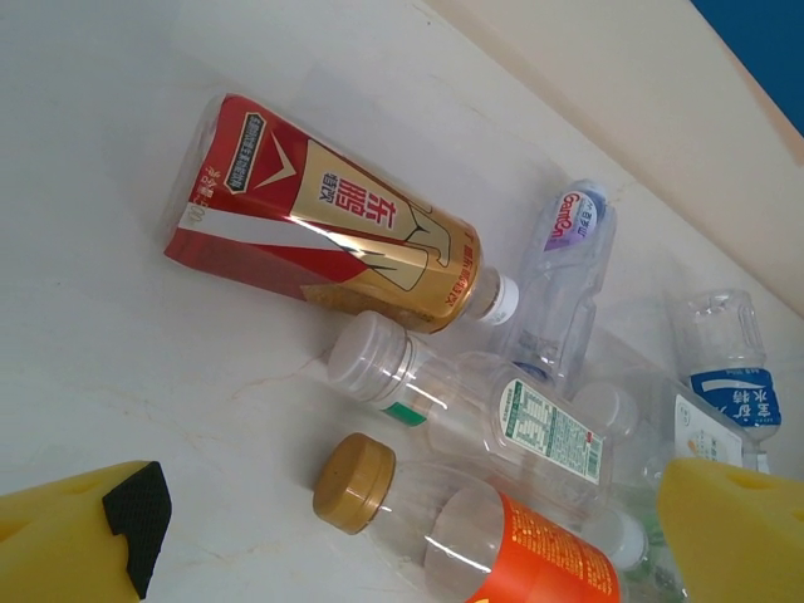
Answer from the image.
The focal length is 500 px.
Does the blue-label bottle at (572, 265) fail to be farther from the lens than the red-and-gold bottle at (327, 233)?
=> no
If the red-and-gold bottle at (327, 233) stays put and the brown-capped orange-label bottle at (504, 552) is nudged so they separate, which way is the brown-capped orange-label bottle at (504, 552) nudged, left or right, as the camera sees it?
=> right
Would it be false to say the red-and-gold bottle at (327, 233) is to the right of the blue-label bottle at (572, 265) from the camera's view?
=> yes
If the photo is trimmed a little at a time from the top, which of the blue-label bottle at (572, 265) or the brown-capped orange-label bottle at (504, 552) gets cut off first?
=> the blue-label bottle
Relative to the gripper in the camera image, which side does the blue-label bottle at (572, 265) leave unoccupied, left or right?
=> left
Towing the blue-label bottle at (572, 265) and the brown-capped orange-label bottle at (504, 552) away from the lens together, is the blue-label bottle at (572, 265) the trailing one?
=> no
